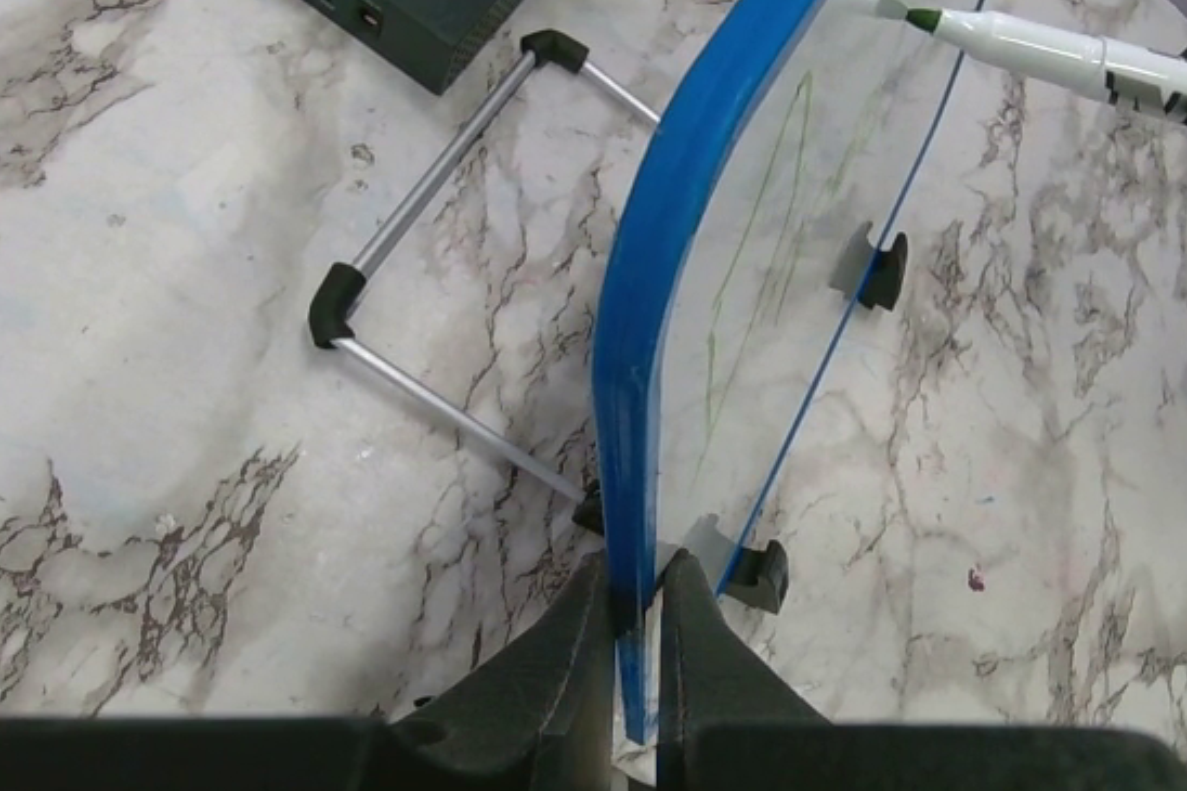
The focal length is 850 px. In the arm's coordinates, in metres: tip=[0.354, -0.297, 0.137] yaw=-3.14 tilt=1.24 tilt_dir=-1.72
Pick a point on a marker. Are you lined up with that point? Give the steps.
Marker: pixel (1114, 72)
Spot straight below the gripper: (493, 652)
Gap right in the image: about 0.060 m
Gap up in the image: about 0.080 m
Image right, in the arm's axes = (cos(yaw), sin(yaw)) = (cos(-3.14), sin(-3.14)) = (-1.000, -0.002)
Image up, in the arm's axes = (-sin(yaw), cos(yaw)) = (0.002, -1.000)
Move = gap right * image right + gap up * image up = 0.060 * (-1.000, -0.002) + 0.080 * (0.002, -1.000) = (-0.060, -0.080) m
Goal = tip + move = (0.354, -0.297) + (-0.060, -0.080) = (0.294, -0.377) m
Length of the move = sqrt((-0.060)^2 + (-0.080)^2) = 0.100 m
Lined up (within 0.02 m)? 0.100 >= 0.02, so no
